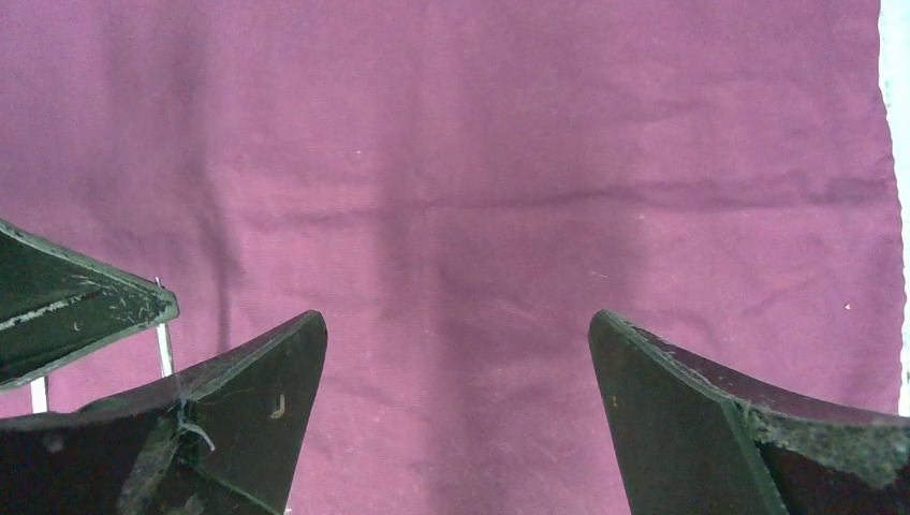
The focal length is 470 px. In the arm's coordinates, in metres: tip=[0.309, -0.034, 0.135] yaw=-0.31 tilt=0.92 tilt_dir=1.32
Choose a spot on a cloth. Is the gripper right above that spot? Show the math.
Cloth: pixel (456, 172)
Going straight down, the gripper lands at: (477, 302)
Gap right in the picture ≈ -0.012 m
Gap up in the picture ≈ 0.078 m
Picture right, in the arm's axes = (cos(yaw), sin(yaw)) = (cos(-0.31), sin(-0.31)) = (0.952, -0.305)
Picture up, in the arm's axes = (-sin(yaw), cos(yaw)) = (0.305, 0.952)
Move = gap right · picture right + gap up · picture up = -0.012 · (0.952, -0.305) + 0.078 · (0.305, 0.952) = (0.012, 0.078) m
Target = tip + move = (0.309, -0.034) + (0.012, 0.078) = (0.321, 0.044) m
Distance to move = √(0.012² + 0.078²) = 0.079 m
Lined up (within 0.02 m)? 0.079 ≥ 0.02, so no
